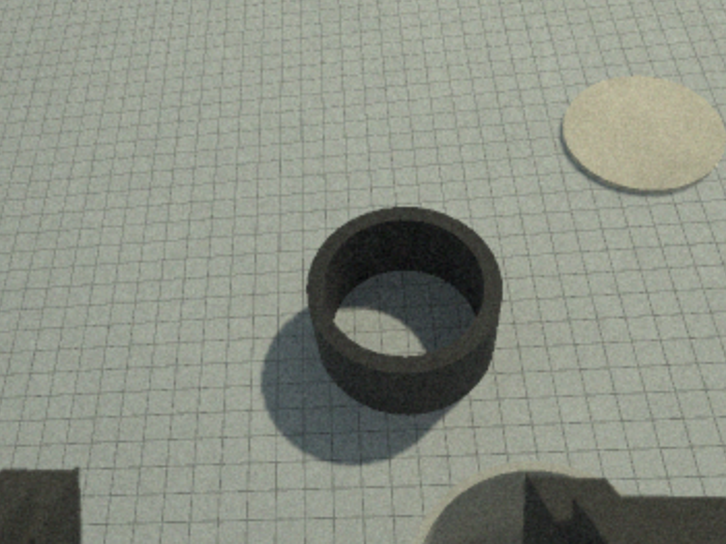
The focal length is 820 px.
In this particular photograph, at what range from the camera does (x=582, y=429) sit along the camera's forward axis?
1.324ft

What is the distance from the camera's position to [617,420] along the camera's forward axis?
1.329ft

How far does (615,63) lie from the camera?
1.735 ft

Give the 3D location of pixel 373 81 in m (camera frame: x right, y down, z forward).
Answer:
(0.006, -0.125, 0.535)

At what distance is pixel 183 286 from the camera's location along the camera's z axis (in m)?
0.458

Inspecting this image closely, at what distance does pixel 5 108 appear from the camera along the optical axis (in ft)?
1.788

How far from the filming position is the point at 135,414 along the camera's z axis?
1.371 feet

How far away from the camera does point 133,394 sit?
1.392 feet

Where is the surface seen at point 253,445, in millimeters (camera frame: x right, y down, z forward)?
(-55, 86, 406)

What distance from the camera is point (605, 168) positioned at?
48.0 cm

